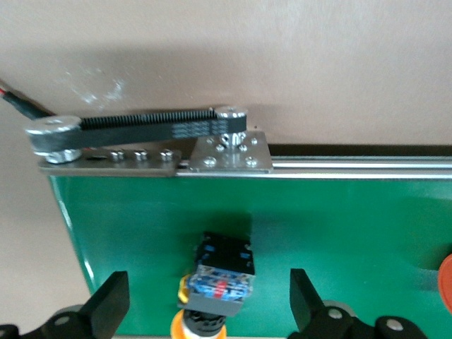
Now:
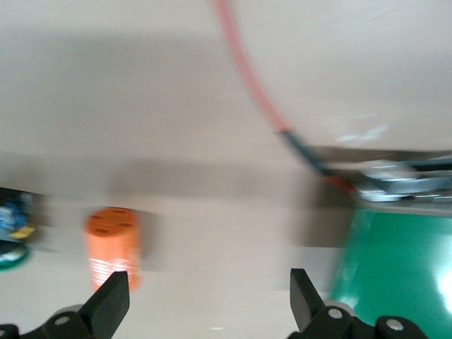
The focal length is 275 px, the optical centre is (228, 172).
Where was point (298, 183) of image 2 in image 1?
hidden
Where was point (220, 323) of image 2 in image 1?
hidden
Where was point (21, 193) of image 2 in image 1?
out of view
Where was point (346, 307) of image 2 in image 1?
on the gripper
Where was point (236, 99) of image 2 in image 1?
out of view
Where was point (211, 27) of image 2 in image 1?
out of view
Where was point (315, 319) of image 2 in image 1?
on the gripper
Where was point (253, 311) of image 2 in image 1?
hidden
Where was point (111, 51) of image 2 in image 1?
out of view
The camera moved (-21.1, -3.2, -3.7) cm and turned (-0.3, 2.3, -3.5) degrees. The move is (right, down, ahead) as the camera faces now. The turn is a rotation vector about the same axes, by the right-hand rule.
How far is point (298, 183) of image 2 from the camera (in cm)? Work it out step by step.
Match in image 1: hidden, so can't triangulate
Estimated depth ≈ 25.8 cm
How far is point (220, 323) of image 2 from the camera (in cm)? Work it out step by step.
Match in image 1: hidden, so can't triangulate
Estimated depth ≈ 36.0 cm
